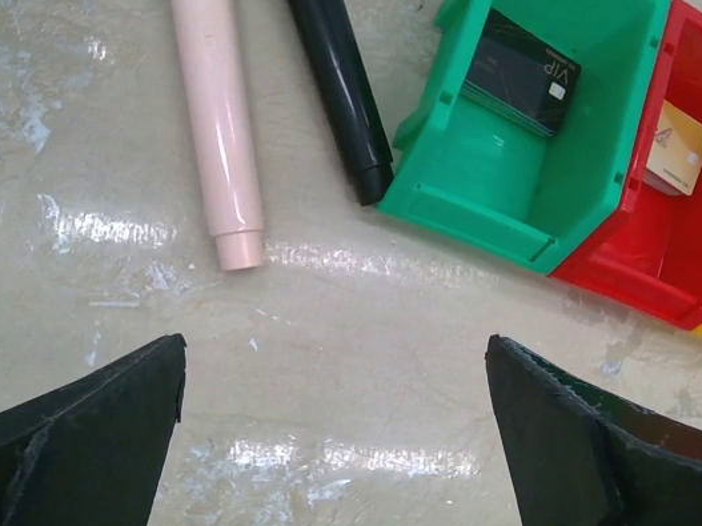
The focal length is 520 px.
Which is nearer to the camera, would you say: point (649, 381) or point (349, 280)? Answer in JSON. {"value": "point (349, 280)"}
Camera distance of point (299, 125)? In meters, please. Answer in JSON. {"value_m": 0.325}
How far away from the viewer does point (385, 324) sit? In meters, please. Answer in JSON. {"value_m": 0.333}
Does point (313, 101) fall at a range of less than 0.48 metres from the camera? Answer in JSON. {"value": true}
